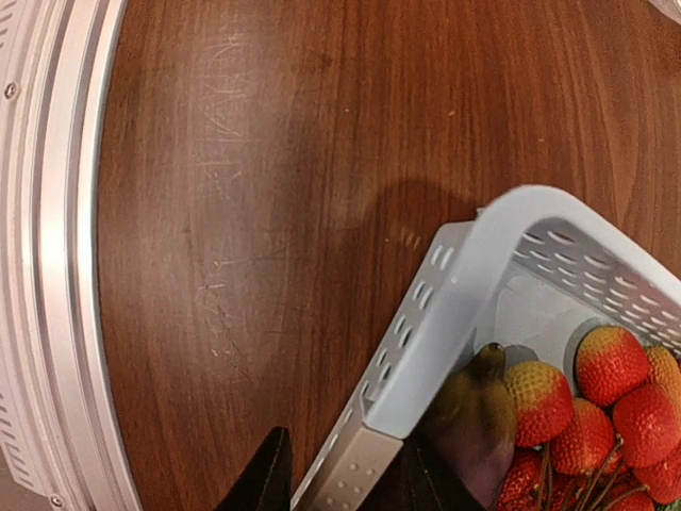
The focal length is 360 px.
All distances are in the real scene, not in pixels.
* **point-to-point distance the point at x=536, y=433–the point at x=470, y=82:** 15.9 centimetres
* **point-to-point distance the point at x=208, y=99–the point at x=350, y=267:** 9.9 centimetres
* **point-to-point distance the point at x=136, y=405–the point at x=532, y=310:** 20.6 centimetres
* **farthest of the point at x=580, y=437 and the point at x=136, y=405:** the point at x=136, y=405
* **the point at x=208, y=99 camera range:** 14.4 centimetres
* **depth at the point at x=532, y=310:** 15.5 centimetres
